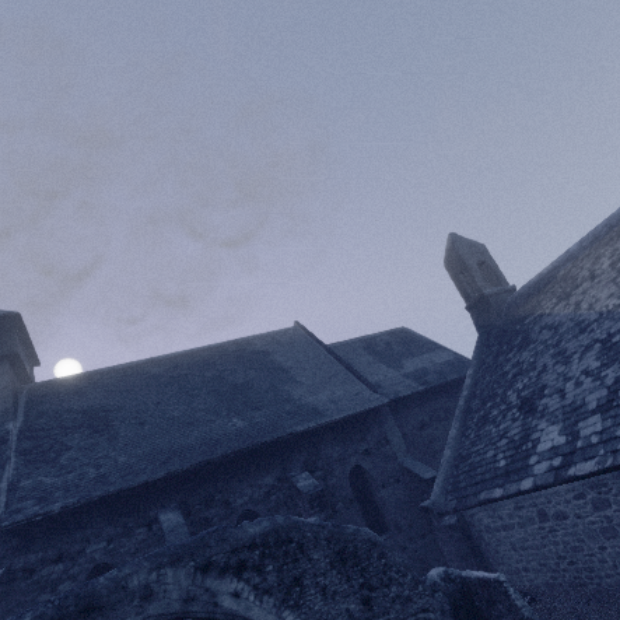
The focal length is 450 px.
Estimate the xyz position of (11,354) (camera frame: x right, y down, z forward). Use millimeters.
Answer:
(-11161, 1769, 17007)

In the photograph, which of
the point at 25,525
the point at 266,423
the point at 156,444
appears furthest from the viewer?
the point at 266,423

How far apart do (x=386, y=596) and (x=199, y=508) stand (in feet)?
21.9

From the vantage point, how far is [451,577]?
10.2 meters

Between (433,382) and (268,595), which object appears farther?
(433,382)

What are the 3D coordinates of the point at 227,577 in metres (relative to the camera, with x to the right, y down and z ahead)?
(-1.76, 5.76, 9.18)

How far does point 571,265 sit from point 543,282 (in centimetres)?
133

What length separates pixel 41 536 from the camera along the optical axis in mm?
12211

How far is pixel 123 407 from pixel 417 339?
14794 millimetres

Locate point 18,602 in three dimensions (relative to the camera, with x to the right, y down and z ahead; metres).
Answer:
(-7.58, 7.67, 11.25)

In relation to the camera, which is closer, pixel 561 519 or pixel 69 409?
pixel 561 519

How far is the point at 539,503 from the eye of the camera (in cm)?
1085

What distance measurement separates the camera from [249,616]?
8.91 metres

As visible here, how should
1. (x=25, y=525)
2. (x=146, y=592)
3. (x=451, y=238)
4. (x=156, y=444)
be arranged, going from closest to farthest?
(x=146, y=592) → (x=25, y=525) → (x=156, y=444) → (x=451, y=238)

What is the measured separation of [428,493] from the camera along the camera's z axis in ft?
49.7

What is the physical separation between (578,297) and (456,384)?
754 cm

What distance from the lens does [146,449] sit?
14.8 metres

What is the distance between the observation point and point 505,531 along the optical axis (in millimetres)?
11974

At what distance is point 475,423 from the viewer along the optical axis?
15269mm

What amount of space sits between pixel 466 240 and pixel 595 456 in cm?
1264

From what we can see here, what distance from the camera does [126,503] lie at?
13.3m

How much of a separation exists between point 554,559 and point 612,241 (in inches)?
372

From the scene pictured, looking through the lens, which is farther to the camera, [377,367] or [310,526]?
[377,367]
